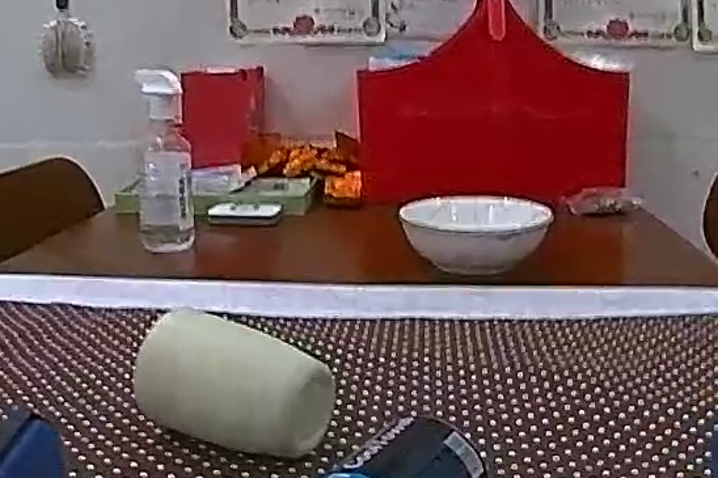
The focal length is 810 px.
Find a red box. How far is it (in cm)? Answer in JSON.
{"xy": [493, 134], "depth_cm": 120.4}
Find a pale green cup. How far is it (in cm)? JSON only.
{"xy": [237, 383], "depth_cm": 44.7}
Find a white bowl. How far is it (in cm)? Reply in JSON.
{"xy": [473, 232], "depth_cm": 83.1}
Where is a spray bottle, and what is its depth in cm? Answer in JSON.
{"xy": [165, 186], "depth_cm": 95.1}
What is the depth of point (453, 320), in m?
0.710
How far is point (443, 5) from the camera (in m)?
1.379
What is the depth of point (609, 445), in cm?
47.4
